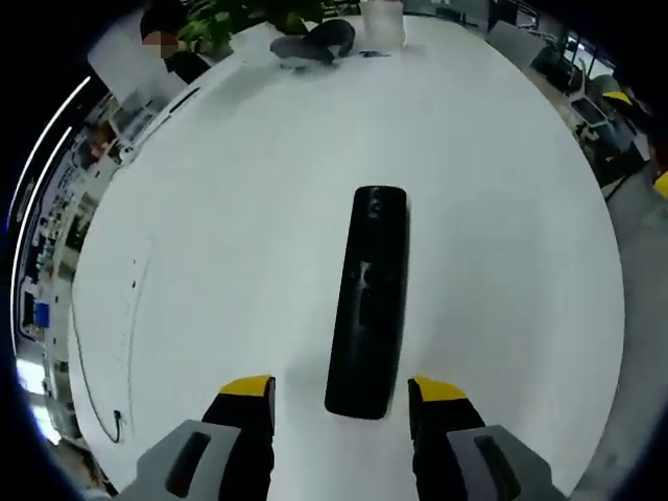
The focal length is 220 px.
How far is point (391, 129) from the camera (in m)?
0.19
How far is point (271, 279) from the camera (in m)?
0.16
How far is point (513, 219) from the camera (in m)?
0.15
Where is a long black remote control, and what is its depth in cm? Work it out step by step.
Position in the image: (368, 303)
Edges: (339, 297), (405, 306)
Span in pixels = √((405 − 339)² + (306 − 297)²) = 67 px
Real span ≈ 4.1 cm
Distance = focal length × real span / span in pixels = 220 × 4.1 / 67 = 13.5 cm
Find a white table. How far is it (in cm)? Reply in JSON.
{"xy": [240, 209], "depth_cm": 18.1}
